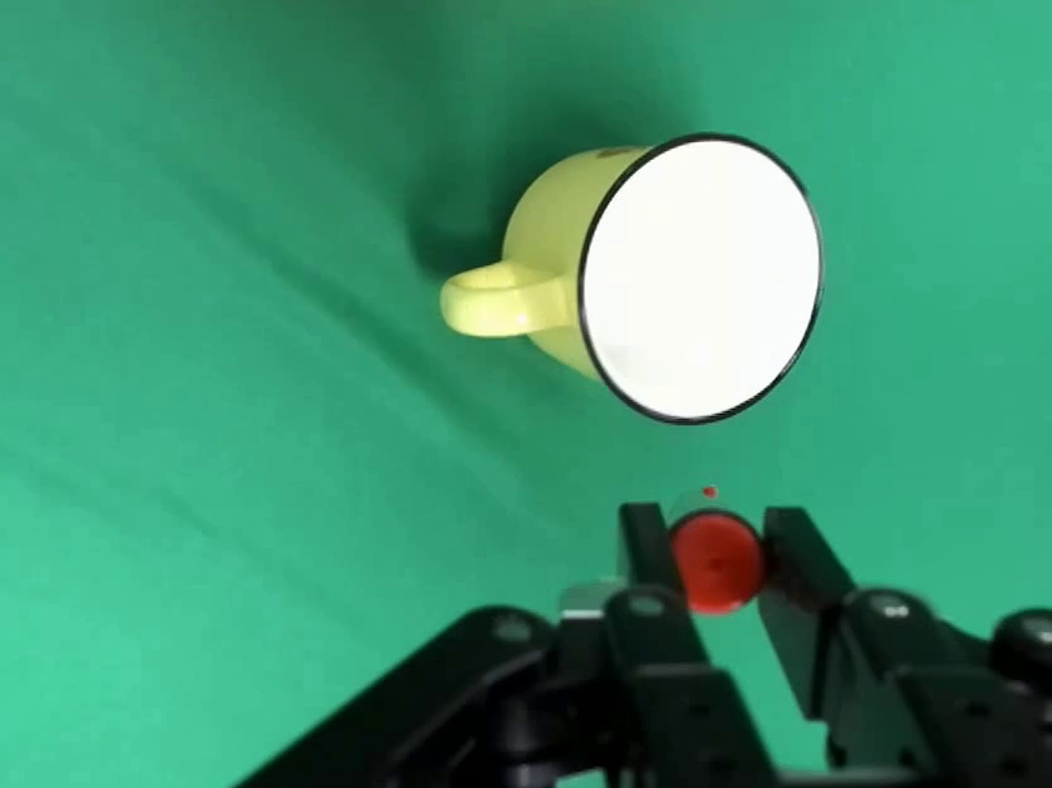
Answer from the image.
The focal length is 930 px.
the handle z-depth: 30 centimeters
the cup seen at x=656, y=274 width: 12 centimeters
